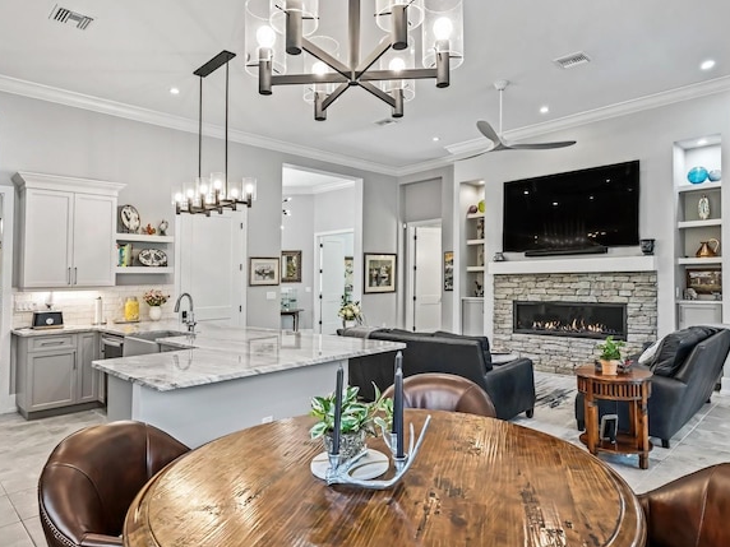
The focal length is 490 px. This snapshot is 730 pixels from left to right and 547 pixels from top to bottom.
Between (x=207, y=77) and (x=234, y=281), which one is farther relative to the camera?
(x=234, y=281)

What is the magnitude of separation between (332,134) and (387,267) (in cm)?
308

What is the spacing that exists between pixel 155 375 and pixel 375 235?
23.3ft

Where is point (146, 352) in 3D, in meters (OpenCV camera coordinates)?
(-1.95, 0.70, 4.39)

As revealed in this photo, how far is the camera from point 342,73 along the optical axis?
214 centimetres

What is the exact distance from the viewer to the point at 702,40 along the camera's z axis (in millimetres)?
4430

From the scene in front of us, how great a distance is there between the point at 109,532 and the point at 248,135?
6.49m

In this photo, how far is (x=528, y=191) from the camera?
7.07 m

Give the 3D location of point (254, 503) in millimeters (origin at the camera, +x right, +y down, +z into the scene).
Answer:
(-270, 562, 1208)

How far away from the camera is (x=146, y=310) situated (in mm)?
6090

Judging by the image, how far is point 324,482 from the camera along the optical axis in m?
1.32

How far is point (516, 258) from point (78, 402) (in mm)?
5890

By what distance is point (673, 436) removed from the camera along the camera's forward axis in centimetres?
401

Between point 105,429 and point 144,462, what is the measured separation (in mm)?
174

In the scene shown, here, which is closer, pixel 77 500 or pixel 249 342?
pixel 77 500

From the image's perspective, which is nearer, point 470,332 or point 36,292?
point 36,292

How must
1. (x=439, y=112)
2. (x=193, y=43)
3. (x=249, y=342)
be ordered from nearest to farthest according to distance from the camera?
(x=249, y=342), (x=193, y=43), (x=439, y=112)

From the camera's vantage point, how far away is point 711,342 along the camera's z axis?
397 centimetres

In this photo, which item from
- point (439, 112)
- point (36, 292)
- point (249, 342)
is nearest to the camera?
point (249, 342)

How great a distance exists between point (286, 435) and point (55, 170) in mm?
5278

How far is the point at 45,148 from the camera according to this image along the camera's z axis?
5479 mm

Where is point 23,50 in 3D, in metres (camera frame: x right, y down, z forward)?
(-3.22, -2.11, 4.61)

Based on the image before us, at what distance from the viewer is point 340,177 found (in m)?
8.94
